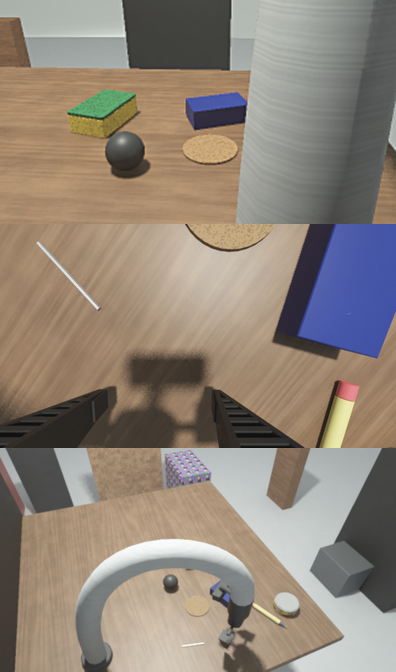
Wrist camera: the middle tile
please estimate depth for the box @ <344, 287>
Somewhere near 13.2cm.
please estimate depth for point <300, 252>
Somewhere near 16.5cm.
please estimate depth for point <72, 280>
Somewhere near 16.0cm.
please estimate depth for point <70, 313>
Somewhere near 16.7cm.
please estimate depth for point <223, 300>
Somewhere near 16.8cm.
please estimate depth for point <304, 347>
Somewhere near 17.5cm.
